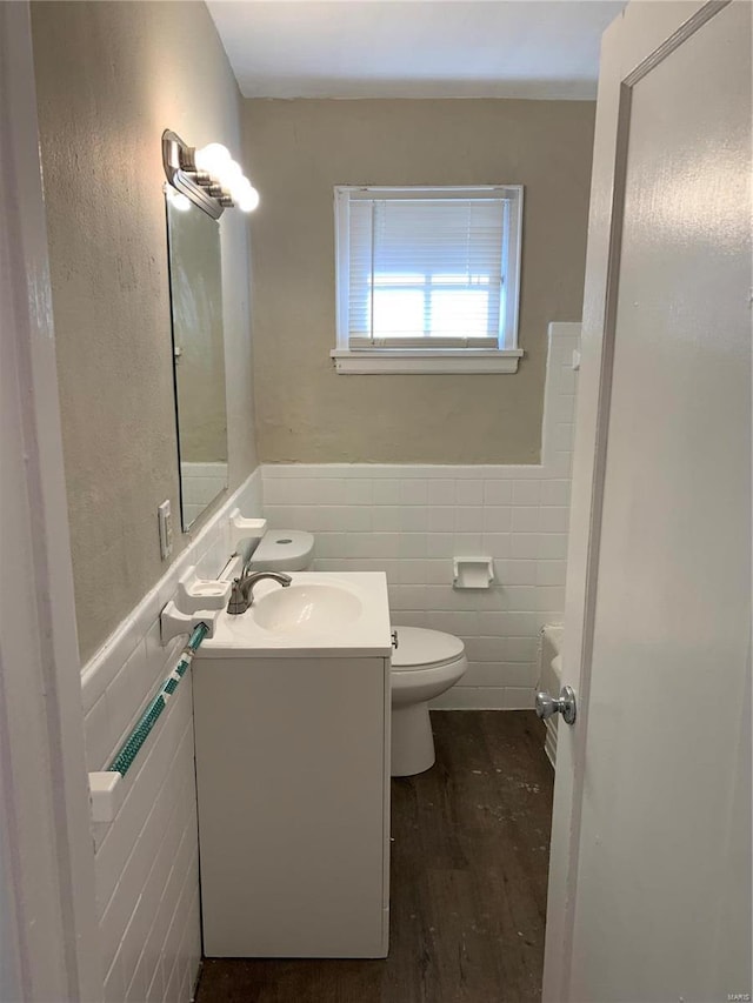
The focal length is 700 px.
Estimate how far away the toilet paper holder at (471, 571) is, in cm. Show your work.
Edges: (452, 573), (494, 573)
Real size ≈ 17.8 cm
Size in pixels = 494 − 452 = 42 px
Distance = focal length × real size / size in pixels = 700 × 17.8 / 42 = 296.7 cm
